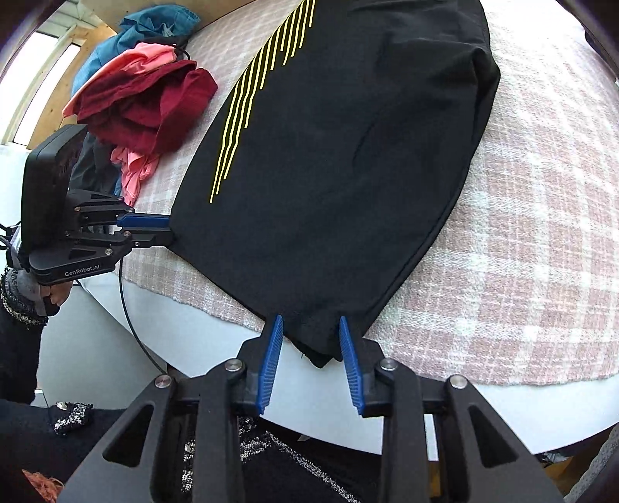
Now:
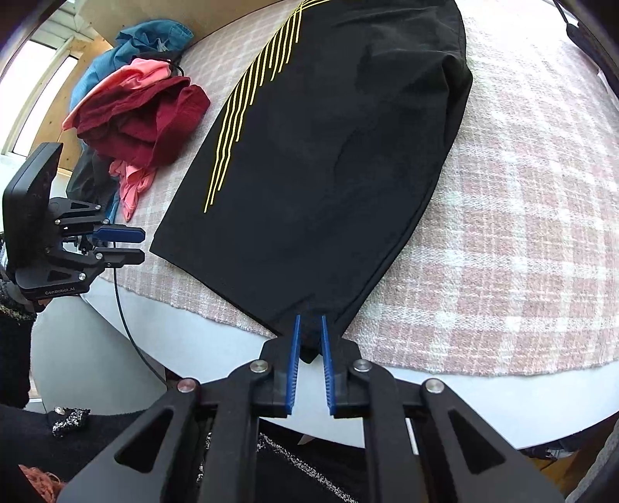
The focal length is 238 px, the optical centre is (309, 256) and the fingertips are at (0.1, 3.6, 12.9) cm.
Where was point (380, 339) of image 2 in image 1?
[397, 345]
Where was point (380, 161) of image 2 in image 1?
[405, 155]
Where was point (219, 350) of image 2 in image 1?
[225, 349]
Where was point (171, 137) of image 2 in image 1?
[176, 123]
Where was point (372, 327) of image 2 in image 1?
[390, 332]
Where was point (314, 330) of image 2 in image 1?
[331, 331]
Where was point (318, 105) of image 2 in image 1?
[337, 92]
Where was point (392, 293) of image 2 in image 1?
[413, 297]
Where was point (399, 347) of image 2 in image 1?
[416, 354]
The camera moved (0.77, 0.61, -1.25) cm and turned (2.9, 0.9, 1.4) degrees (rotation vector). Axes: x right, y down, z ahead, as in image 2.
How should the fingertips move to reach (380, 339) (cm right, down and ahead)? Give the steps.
Same point in image 1: (397, 345)
Lens distortion: too large to triangulate
Estimated depth ≈ 14.0 cm
Right of the camera ≈ 4.5 cm
Down from the camera ≈ 5.3 cm
From the fingertips = (right, down, depth) - fingertips = (4.5, 5.3, 14.0) - (0.1, 3.6, 12.9) = (4.4, 1.7, 1.1) cm
If I closed now, would that point be between the fingertips? no
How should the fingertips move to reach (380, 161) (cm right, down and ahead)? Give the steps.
Same point in image 1: (405, 155)
Lens distortion: too large to triangulate
Estimated depth ≈ 14.7 cm
Right of the camera ≈ 4.8 cm
Down from the camera ≈ -6.4 cm
From the fingertips = (right, down, depth) - fingertips = (4.8, -6.4, 14.7) - (0.1, 3.6, 12.9) = (4.7, -10.0, 1.8) cm
If I closed now, would that point be between the fingertips? no
